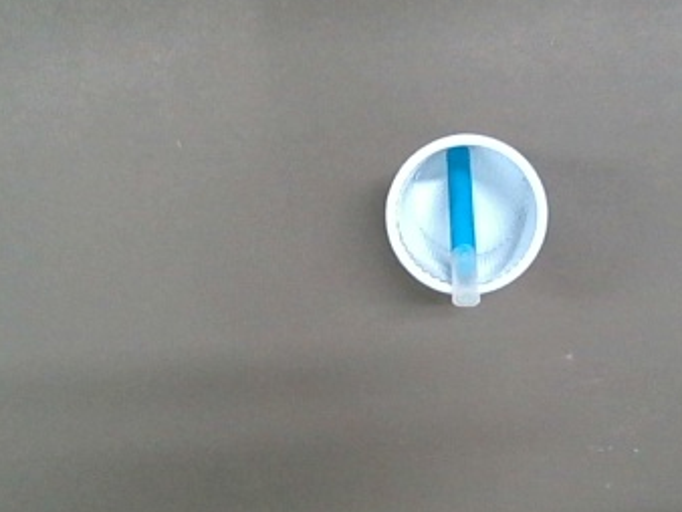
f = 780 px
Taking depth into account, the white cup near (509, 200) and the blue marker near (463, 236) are 0.081 m apart.
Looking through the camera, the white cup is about 0.523 m away.
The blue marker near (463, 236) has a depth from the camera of 0.458 m.
